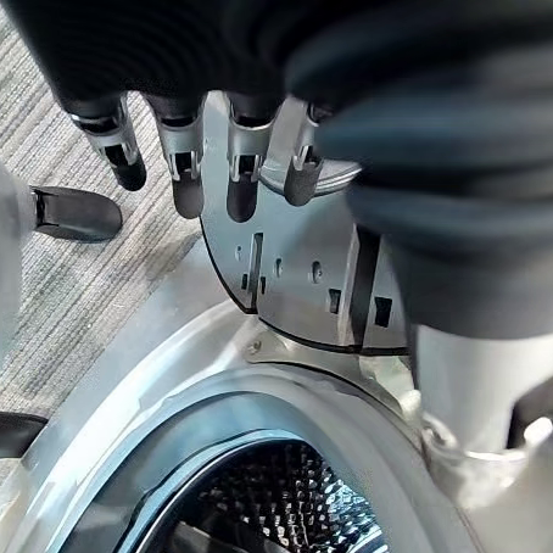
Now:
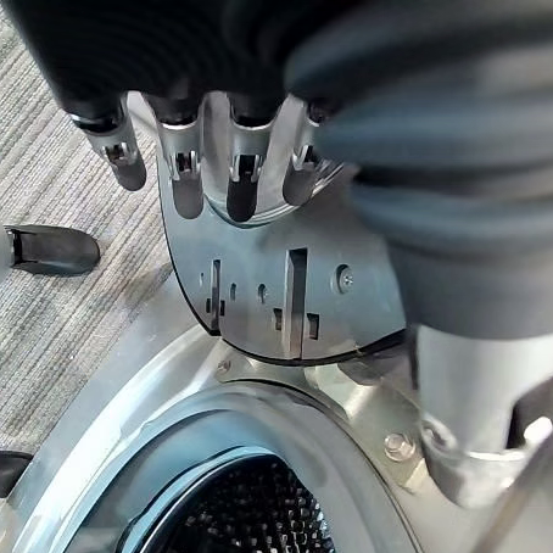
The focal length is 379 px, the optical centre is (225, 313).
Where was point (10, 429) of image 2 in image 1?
[26, 392]
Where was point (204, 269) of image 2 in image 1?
[241, 242]
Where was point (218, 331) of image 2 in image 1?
[255, 310]
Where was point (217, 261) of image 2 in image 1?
[259, 234]
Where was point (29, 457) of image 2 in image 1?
[44, 421]
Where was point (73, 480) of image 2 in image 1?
[89, 449]
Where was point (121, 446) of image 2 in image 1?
[139, 419]
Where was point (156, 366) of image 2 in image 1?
[178, 340]
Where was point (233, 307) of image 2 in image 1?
[276, 285]
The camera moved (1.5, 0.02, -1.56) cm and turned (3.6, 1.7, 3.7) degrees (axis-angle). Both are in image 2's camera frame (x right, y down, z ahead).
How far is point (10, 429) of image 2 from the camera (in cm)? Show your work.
In image 1: (26, 392)
Lens distortion: small
Without the rotation = (26, 392) rotated by (-3.6, -1.7, -3.7) degrees = (14, 432)
Shift in x = 14 − 10 = 4 px, too small to triangulate
Estimated depth ≈ 57.5 cm
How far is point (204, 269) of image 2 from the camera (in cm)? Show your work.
In image 1: (241, 242)
Lens distortion: small
Without the rotation = (241, 242) rotated by (-3.6, -1.7, -3.7) degrees = (226, 266)
Shift in x = 226 − 204 = 22 px
Pixels from centre = 226 − 225 = 1 px
Depth = (focal length × move right − pixels from centre × move ahead) ÷ shift = (379 × 1.5 − 1 × (-1.56)) ÷ 22 = (568.5 − (-1.56)) ÷ 22 = 570.06 ÷ 22 = 25.9 cm
